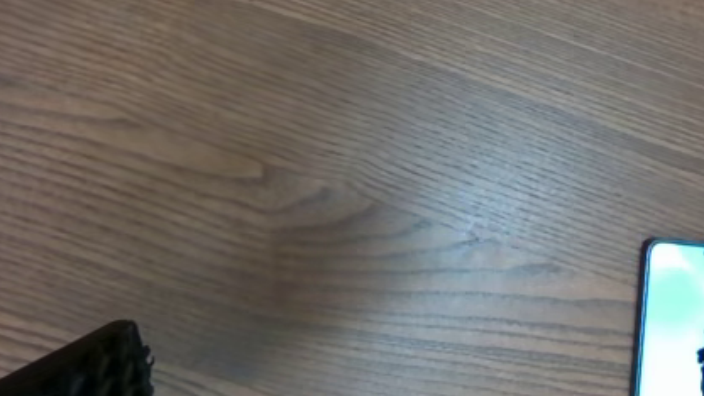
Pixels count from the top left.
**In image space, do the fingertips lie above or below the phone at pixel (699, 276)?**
Below.

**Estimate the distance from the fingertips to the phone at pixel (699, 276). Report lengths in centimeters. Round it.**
30 cm.

